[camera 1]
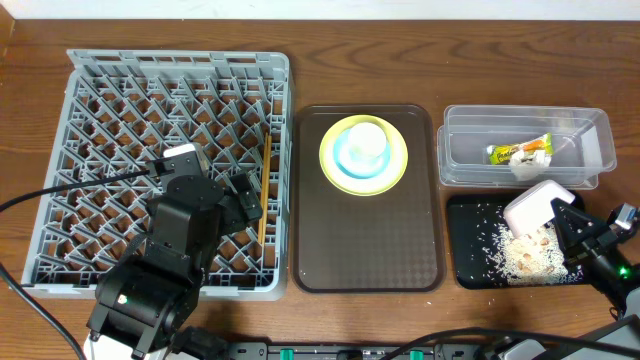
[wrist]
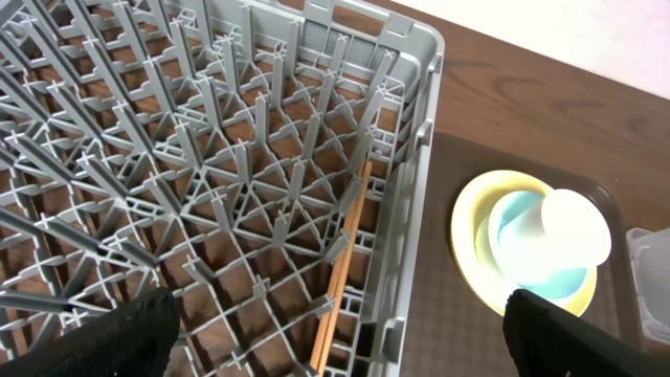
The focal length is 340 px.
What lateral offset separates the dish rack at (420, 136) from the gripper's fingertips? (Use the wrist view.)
right by 8.2 centimetres

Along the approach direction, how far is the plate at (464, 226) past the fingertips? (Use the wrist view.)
26.0 centimetres

